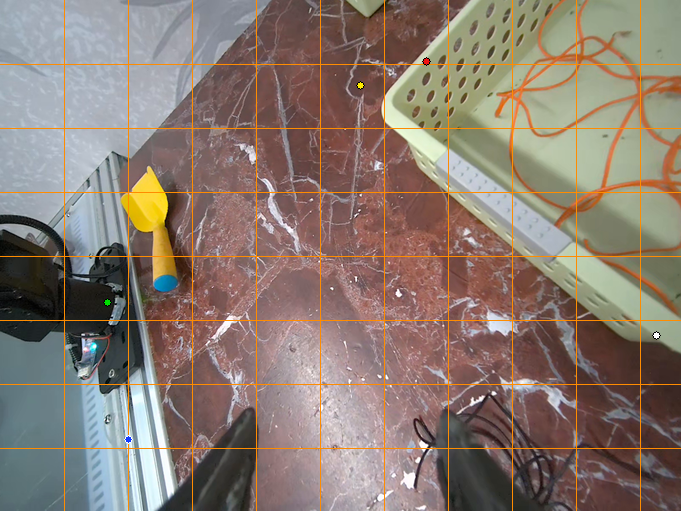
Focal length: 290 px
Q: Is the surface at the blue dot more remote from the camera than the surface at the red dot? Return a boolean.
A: true
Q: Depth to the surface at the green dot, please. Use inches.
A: 14.9 in
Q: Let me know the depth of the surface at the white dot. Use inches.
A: 4.4 in
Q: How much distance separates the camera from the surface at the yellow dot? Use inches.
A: 13.0 in
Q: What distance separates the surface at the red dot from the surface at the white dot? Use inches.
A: 7.4 in
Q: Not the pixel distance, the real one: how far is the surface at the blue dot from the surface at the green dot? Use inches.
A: 6.3 in
